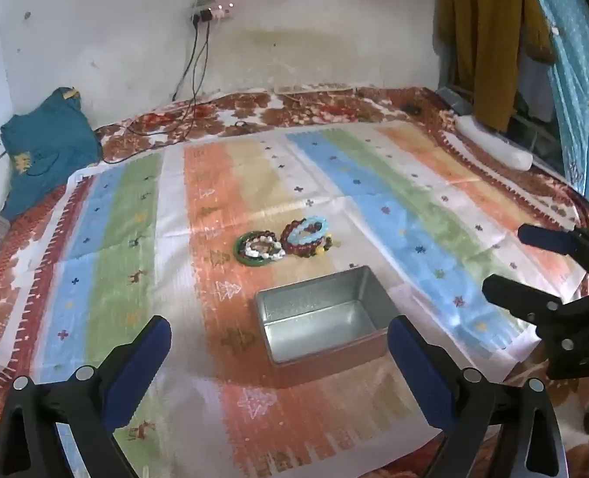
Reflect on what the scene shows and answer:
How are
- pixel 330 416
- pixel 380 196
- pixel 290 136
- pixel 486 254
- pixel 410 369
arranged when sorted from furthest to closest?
pixel 290 136 → pixel 380 196 → pixel 486 254 → pixel 330 416 → pixel 410 369

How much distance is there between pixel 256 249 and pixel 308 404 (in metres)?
0.255

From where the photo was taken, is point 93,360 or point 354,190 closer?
point 93,360

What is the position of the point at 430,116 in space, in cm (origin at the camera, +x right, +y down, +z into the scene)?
(61.0, -54.3, 99.1)

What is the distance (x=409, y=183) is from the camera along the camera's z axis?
1.992 feet

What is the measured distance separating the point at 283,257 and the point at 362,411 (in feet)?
0.843

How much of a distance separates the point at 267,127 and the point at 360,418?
2.825ft

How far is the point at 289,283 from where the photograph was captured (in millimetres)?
383

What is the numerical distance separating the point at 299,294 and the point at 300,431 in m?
0.157

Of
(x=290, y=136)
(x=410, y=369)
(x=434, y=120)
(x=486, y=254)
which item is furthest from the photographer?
(x=434, y=120)

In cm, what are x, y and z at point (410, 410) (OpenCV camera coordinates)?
(12.8, 18.2, 22.5)

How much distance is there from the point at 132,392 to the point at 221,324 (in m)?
0.263

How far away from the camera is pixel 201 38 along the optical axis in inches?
30.77

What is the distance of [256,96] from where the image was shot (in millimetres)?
961

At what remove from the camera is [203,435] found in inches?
8.09

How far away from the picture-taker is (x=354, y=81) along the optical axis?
1088mm

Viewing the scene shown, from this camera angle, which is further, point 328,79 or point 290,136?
point 328,79

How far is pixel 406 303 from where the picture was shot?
33.9cm

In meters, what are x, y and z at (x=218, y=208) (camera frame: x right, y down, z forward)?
(-0.148, -0.060, 0.509)

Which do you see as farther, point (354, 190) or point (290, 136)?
point (290, 136)

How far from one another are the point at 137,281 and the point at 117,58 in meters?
0.973

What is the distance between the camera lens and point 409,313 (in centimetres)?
32.4

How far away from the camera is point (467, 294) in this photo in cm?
36.1
